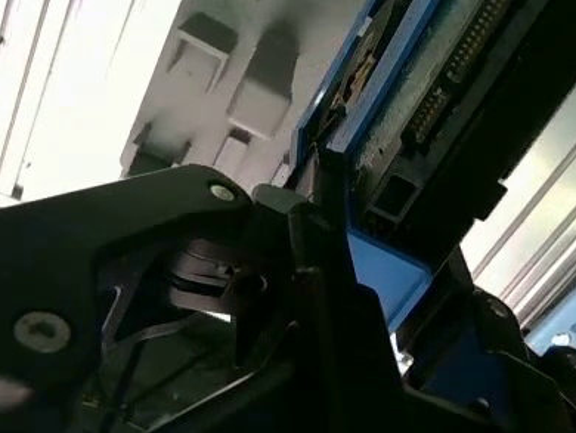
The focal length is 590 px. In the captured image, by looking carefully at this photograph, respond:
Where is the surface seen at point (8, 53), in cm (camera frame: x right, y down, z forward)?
(-21.3, -12.4, 47.3)

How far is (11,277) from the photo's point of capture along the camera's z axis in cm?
7.4

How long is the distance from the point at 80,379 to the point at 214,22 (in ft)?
1.34

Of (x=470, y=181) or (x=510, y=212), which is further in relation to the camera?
(x=510, y=212)

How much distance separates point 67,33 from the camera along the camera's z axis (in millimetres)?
462

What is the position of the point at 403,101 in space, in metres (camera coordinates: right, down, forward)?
(0.026, -0.026, 0.130)

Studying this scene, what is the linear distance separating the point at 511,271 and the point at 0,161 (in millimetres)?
464

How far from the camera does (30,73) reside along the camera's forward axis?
47.8 cm

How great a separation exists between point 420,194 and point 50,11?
41.5 cm

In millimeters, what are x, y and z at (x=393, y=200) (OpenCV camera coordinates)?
(23, -3, 124)

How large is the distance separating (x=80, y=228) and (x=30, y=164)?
0.47m

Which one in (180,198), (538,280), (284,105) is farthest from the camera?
(538,280)

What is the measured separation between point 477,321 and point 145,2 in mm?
402

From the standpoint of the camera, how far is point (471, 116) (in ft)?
0.37

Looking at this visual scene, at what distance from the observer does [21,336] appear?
6.7 cm

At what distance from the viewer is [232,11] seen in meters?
0.44

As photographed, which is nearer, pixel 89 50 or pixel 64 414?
pixel 64 414

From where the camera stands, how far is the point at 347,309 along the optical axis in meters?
0.09

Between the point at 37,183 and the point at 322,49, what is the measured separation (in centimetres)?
27.3

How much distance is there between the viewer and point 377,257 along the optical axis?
121 mm

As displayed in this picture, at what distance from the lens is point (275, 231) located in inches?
4.48

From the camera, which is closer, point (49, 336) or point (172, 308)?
point (49, 336)

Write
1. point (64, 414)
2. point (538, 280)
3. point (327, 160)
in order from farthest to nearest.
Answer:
1. point (538, 280)
2. point (327, 160)
3. point (64, 414)
